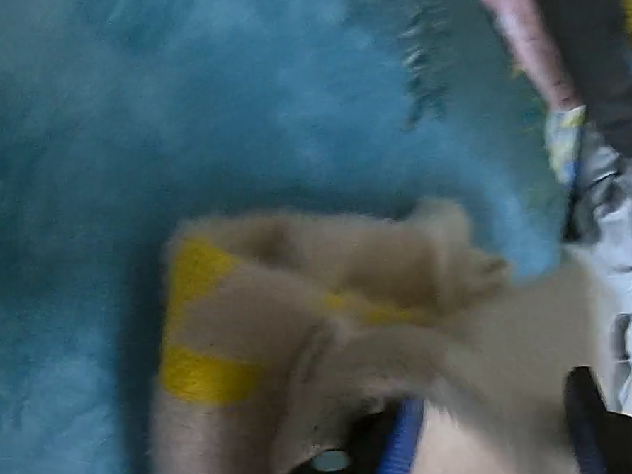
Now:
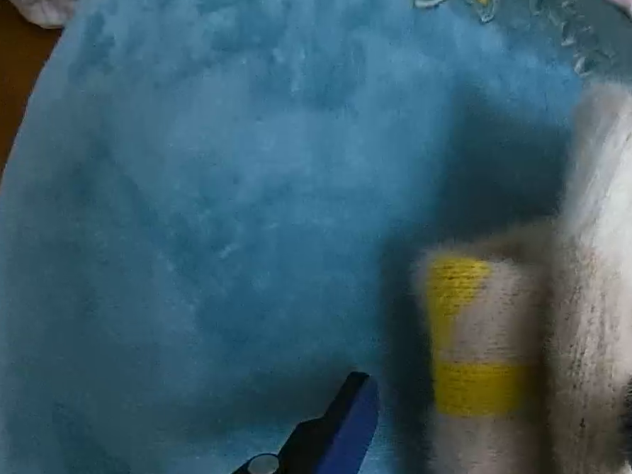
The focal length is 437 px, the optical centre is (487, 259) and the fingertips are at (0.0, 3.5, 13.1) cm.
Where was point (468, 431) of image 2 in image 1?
[184, 415]
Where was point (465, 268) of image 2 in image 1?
[210, 259]
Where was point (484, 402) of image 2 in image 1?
[204, 391]
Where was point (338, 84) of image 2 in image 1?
[155, 24]
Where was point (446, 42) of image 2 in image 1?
[281, 2]
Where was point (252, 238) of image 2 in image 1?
[27, 173]
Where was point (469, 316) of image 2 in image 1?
[203, 307]
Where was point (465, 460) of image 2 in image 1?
[178, 441]
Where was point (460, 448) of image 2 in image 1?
[175, 428]
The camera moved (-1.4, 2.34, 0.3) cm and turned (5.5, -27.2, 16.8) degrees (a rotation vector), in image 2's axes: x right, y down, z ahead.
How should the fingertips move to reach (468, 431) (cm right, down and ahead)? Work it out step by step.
Same point in image 1: (184, 415)
Lens distortion: too large to triangulate
Depth by eye ≈ 12.3 cm
Right of the camera ≈ -0.6 cm
Down from the camera ≈ 5.1 cm
From the fingertips = (right, down, depth) - fingertips = (-0.6, 5.1, 12.3) - (0.0, 3.5, 13.1) = (-0.6, 1.6, -0.8) cm
Between the fingers? maybe
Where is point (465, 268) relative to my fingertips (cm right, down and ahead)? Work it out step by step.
Same point in image 1: (210, 259)
Lens distortion: too large to triangulate
Depth by eye ≈ 12.4 cm
Right of the camera = (x - centre x) · depth / focal length = (465 - 487) · 12.4 / 437 = -0.6 cm
Down from the camera = (y - centre y) · depth / focal length = (268 - 259) · 12.4 / 437 = 0.3 cm
From the fingertips = (right, down, depth) - fingertips = (-0.6, 0.3, 12.4) - (0.0, 3.5, 13.1) = (-0.6, -3.2, -0.7) cm
Between the fingers? no
